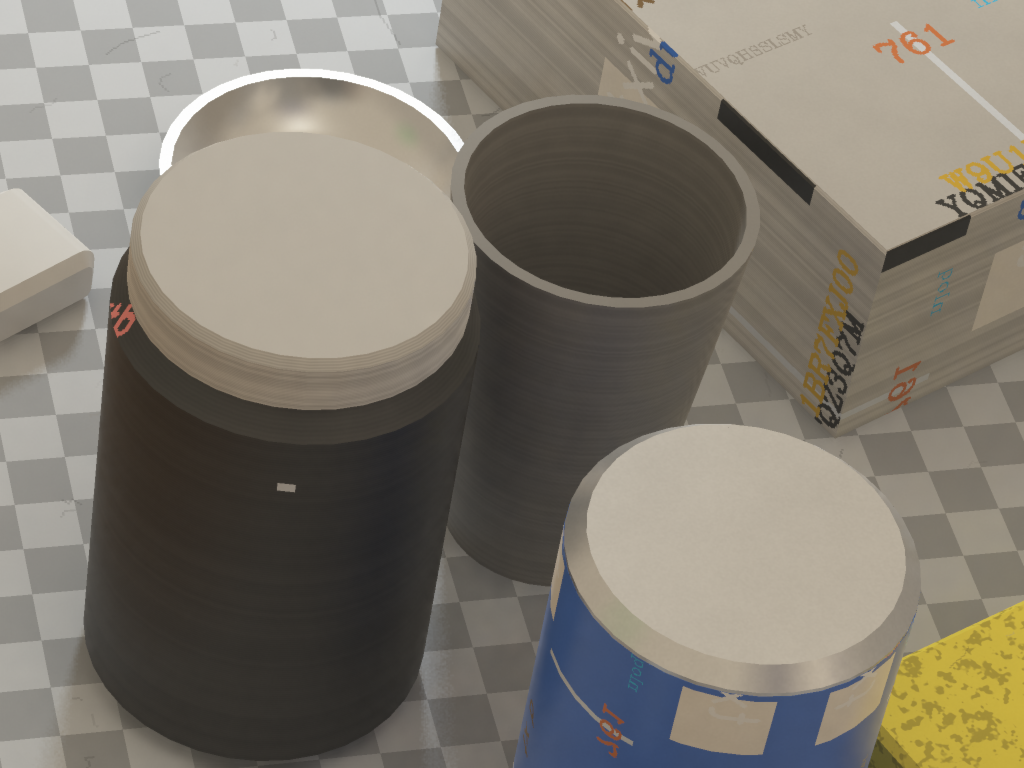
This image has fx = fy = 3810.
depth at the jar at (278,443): 77.9 cm
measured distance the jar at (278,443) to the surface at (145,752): 11.0 cm
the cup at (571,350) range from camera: 84.0 cm
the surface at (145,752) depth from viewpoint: 85.6 cm
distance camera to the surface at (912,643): 91.1 cm
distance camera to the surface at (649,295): 90.1 cm
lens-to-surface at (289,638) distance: 82.2 cm
